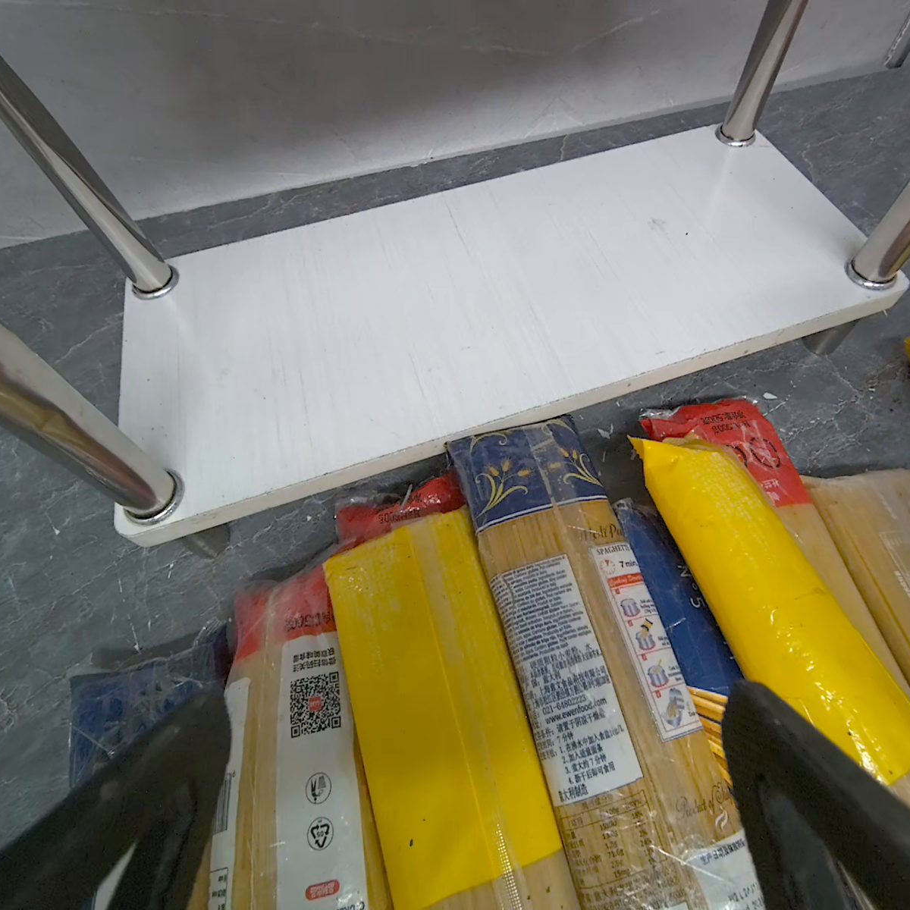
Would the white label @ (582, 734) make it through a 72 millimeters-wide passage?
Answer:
yes
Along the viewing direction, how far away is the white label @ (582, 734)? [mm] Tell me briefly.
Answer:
Somewhere near 207 millimeters.
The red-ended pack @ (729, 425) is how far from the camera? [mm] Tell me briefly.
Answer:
Close to 319 millimeters.
